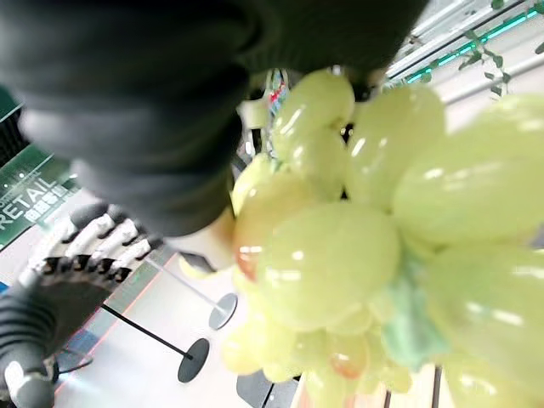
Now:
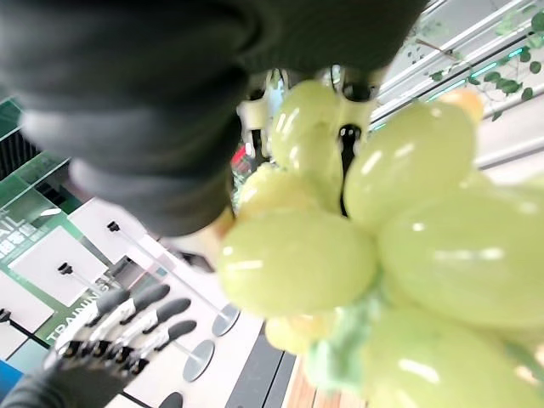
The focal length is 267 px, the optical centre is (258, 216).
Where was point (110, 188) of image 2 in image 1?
on the gripper
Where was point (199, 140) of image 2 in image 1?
on the gripper
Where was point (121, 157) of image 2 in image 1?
on the gripper
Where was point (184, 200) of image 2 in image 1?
on the gripper
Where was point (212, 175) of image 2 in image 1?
on the gripper
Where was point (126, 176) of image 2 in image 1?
on the gripper
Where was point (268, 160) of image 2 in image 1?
hidden
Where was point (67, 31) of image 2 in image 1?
on the gripper
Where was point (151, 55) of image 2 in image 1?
on the gripper
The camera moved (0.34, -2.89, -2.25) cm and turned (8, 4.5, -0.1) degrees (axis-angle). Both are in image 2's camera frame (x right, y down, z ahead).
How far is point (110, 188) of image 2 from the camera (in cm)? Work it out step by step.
Same point in image 1: it moves with the camera, so can't triangulate
Depth by eye: about 7.0 cm
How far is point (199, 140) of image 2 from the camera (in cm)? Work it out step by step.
Same point in image 1: it moves with the camera, so can't triangulate
Depth by eye: about 6.2 cm
